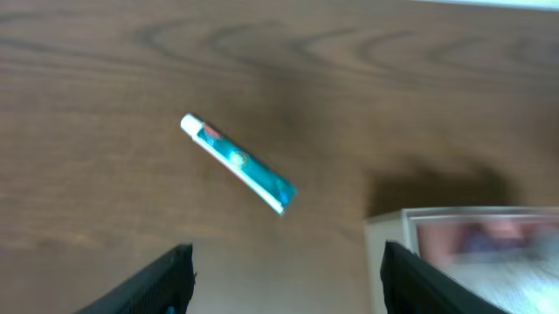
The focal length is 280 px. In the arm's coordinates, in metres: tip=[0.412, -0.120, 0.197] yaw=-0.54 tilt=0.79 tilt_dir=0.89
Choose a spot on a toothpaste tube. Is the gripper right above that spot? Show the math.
Toothpaste tube: pixel (243, 161)
Spot straight below the gripper: (252, 253)
Gap right in the image ≈ -0.014 m
Gap up in the image ≈ 0.094 m
Image right, in the arm's axes = (cos(yaw), sin(yaw)) = (cos(-0.54), sin(-0.54)) = (0.858, -0.514)
Image up, in the arm's axes = (-sin(yaw), cos(yaw)) = (0.514, 0.858)
Move = gap right × image right + gap up × image up = -0.014 × (0.858, -0.514) + 0.094 × (0.514, 0.858) = (0.036, 0.088) m
Target = tip + move = (0.412, -0.120) + (0.036, 0.088) = (0.448, -0.032) m
Length of the move = √(0.036² + 0.088²) = 0.095 m
Lined up (within 0.02 m)? 0.095 ≥ 0.02, so no
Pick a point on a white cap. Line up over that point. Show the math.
White cap: pixel (190, 125)
Spot straight below the gripper: (252, 253)
Gap right in the image ≈ -0.075 m
Gap up in the image ≈ 0.137 m
Image right, in the arm's axes = (cos(yaw), sin(yaw)) = (cos(-0.54), sin(-0.54)) = (0.858, -0.514)
Image up, in the arm's axes = (-sin(yaw), cos(yaw)) = (0.514, 0.858)
Move = gap right × image right + gap up × image up = -0.075 × (0.858, -0.514) + 0.137 × (0.514, 0.858) = (0.006, 0.156) m
Target = tip + move = (0.412, -0.120) + (0.006, 0.156) = (0.418, 0.036) m
Length of the move = √(0.006² + 0.156²) = 0.156 m
Lined up to begin with (within 0.02 m)? 0.156 ≥ 0.02, so no
